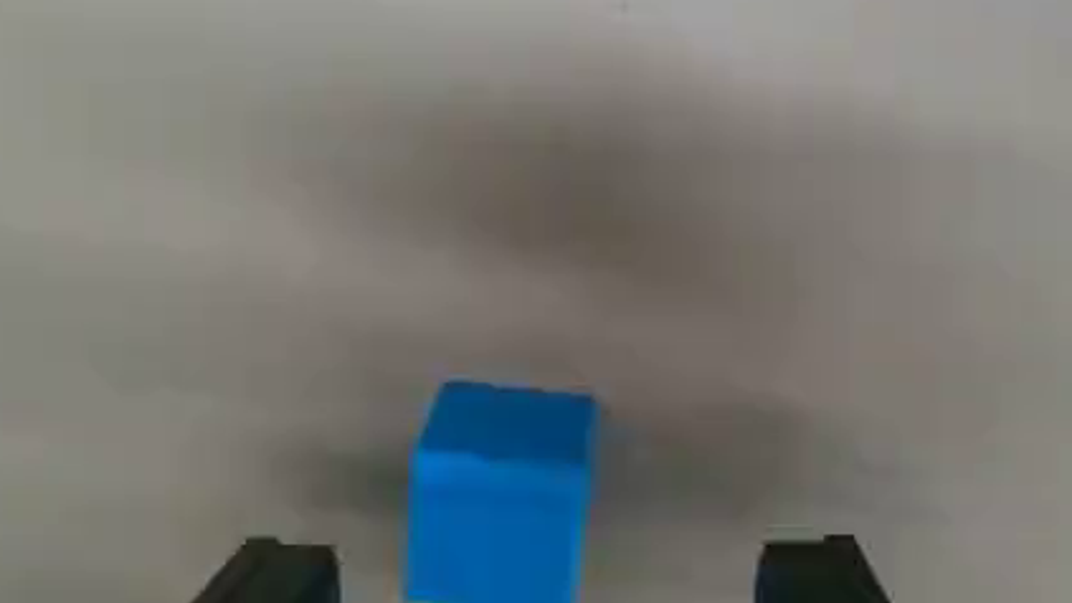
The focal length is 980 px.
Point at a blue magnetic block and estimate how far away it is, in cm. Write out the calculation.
Pixel: (503, 492)
Endpoints: (409, 490), (588, 509)
Size in pixels = sqrt((588 - 409)^2 + (509 - 490)^2) = 180 px
Real size: about 3.4 cm
Depth = focal length * real size / size in pixels = 980 * 3.4 / 180 = 18.5 cm
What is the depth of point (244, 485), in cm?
22.4
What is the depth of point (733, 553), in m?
0.230
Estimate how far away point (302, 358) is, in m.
0.216
